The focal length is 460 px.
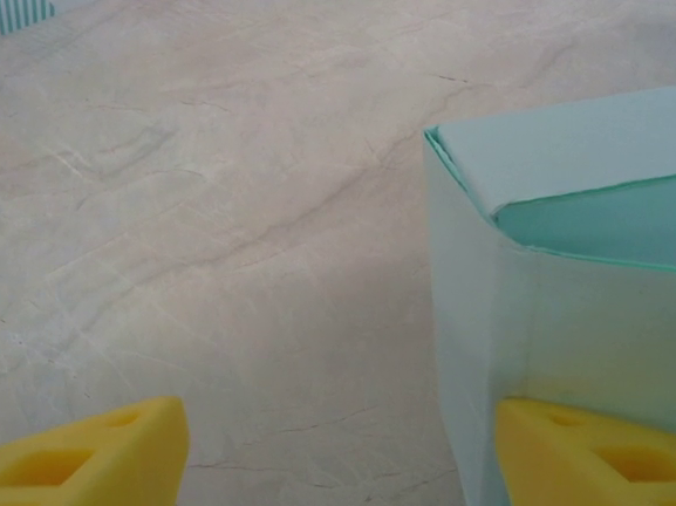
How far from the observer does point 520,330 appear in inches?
3.31

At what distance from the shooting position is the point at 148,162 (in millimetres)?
319

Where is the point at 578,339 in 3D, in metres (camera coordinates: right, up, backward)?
(0.042, -0.015, -0.080)

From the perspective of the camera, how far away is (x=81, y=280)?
0.284 m

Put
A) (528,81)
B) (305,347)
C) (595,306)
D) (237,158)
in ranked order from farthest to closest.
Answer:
(237,158), (528,81), (305,347), (595,306)

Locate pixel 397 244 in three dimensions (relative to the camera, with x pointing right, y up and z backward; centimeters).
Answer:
(2.9, 0.4, -22.3)

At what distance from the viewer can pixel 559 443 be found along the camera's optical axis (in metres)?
0.071

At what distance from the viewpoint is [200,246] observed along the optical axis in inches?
10.41

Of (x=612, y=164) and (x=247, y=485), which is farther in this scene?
(x=247, y=485)

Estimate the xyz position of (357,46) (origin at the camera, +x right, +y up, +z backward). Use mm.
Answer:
(13, 138, -304)

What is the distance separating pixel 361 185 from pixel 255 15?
0.208 m

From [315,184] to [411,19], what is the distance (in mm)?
137

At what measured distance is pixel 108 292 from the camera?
27.2 centimetres

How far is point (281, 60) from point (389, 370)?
0.235 m

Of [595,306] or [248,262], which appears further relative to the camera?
[248,262]

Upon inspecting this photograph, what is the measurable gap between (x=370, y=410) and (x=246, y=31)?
0.998 ft

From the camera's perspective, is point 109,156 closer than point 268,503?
No

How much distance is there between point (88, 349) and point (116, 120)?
0.191 m

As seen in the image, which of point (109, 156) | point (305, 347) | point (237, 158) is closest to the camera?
point (305, 347)

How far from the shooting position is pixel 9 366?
269 millimetres

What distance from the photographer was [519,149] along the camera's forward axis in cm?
8.8

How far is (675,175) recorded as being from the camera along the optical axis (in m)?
0.074

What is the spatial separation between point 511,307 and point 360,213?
0.527ft
